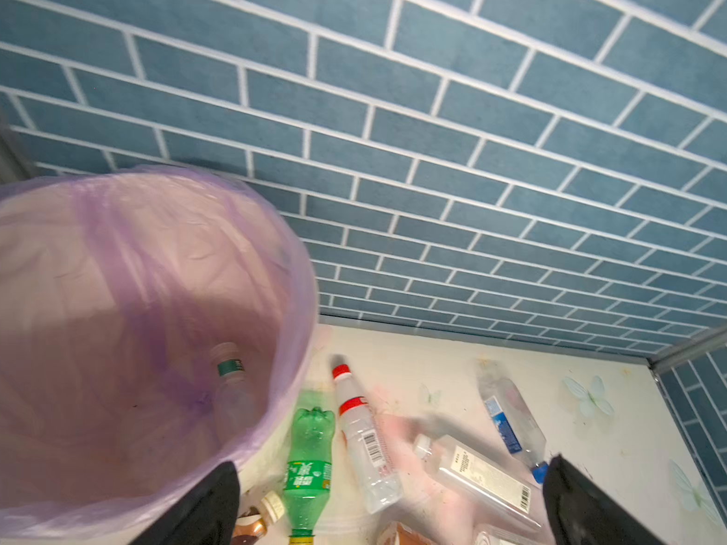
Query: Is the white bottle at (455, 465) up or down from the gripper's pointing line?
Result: Shift down.
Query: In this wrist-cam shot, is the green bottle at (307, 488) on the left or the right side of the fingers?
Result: Left, no doubt.
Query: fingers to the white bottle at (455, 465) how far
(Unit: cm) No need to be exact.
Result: My estimate: 43 centimetres.
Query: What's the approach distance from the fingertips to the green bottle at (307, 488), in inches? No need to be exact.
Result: Around 7 inches to go.
